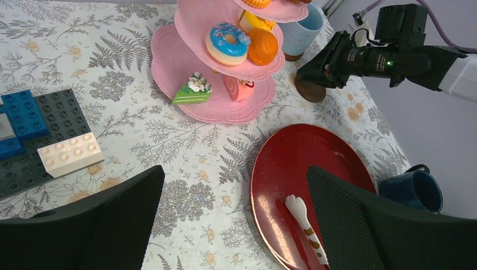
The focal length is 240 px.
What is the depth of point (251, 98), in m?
0.506
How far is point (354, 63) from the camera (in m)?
0.469
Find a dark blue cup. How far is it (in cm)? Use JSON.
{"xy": [411, 188], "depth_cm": 49.0}
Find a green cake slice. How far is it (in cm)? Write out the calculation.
Location: (194, 93)
Opposite edges: (183, 85), (203, 102)
Span in the image = sqrt((203 - 183)^2 + (102 - 85)^2) = 26 px
True span: about 4.9 cm
Depth = focal length * true span / span in the image = 240 * 4.9 / 26 = 45.2 cm
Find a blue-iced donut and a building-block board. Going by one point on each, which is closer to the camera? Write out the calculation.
Blue-iced donut: at (227, 40), depth: about 37.1 cm
Building-block board: at (20, 106), depth: about 32.3 cm
Depths: 32.3 < 37.1
Closer to the camera: building-block board
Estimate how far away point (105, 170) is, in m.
0.361
